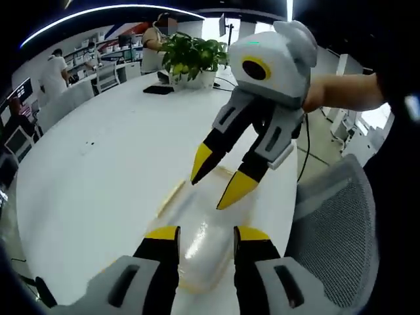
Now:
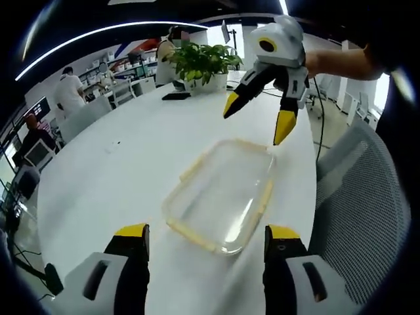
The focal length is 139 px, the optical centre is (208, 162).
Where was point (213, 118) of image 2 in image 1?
[196, 122]
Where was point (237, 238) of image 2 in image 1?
[213, 263]
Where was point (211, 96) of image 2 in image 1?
[196, 94]
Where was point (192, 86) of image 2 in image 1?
[177, 79]
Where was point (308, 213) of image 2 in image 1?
[282, 240]
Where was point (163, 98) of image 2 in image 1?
[144, 91]
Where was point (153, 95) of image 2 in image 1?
[135, 86]
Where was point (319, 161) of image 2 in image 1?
[300, 183]
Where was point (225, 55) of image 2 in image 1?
[218, 52]
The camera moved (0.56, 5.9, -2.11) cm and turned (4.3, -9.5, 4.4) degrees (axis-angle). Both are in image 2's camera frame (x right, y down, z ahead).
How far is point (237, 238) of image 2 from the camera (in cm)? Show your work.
Match in image 1: (213, 263)
Lens distortion: too large to triangulate
Depth ~ 18.3 cm
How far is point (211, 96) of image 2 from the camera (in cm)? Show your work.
Match in image 1: (196, 94)
Lens distortion: too large to triangulate
Depth ~ 66.6 cm
